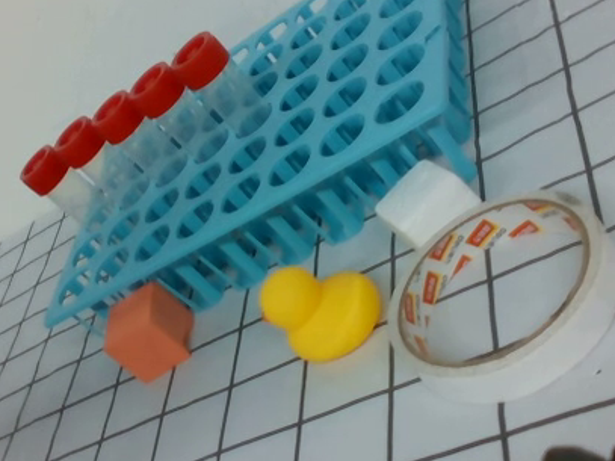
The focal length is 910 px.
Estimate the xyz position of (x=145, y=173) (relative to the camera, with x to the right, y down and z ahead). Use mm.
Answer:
(-90, -32, 502)

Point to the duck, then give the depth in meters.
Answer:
(319,312), 0.368 meters

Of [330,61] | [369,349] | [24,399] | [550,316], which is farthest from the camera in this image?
[24,399]

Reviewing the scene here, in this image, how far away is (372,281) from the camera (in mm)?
400

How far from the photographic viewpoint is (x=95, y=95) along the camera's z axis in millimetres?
669

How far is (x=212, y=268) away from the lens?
1.462 feet

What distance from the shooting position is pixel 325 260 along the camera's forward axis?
1.411 ft

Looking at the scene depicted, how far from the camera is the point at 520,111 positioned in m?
0.416

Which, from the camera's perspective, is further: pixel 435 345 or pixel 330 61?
pixel 330 61

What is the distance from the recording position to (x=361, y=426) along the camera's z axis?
349 mm

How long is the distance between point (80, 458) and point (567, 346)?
0.258 metres

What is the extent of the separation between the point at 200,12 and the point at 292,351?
300mm

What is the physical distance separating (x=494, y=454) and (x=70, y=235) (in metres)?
0.426

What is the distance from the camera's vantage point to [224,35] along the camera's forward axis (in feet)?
2.053

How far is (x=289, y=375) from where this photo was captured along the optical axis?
1.291 feet

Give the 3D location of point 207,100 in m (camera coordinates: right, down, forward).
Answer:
(-0.051, -0.066, 0.463)

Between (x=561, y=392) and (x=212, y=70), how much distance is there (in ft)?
0.771

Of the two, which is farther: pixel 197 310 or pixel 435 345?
pixel 197 310
